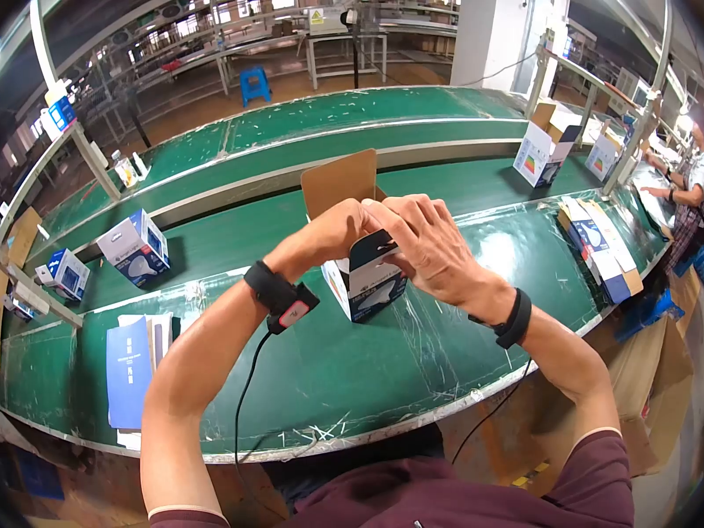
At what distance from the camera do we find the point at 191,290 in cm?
56.4

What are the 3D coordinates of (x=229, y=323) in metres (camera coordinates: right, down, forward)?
(-0.119, 0.059, 0.242)

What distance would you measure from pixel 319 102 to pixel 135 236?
95.8 centimetres

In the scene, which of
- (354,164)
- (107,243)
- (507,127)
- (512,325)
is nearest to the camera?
(512,325)

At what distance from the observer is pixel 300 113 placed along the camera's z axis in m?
1.017

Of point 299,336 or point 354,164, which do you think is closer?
point 354,164

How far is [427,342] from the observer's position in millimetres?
489

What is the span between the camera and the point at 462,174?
768 millimetres

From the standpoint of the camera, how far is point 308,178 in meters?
0.360

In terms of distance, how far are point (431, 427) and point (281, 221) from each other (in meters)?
0.601

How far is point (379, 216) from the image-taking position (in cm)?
28.7

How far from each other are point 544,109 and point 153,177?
1488 mm

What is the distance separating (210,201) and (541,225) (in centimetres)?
95.8

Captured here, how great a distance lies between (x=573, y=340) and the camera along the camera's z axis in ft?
0.805

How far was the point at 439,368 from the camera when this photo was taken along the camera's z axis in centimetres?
46.1

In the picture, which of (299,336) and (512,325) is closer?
(512,325)

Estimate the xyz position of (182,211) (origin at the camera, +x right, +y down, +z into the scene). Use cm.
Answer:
(-48.2, -14.7, 65.2)

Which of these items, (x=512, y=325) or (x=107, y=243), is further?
(x=107, y=243)

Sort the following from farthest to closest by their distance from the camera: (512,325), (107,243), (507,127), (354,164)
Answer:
(507,127) → (107,243) → (354,164) → (512,325)

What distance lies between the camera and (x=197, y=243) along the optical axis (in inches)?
25.58

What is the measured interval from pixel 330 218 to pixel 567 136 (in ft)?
2.521

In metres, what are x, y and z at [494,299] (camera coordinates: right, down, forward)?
(0.167, 0.041, 0.282)

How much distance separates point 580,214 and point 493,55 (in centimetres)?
229.1
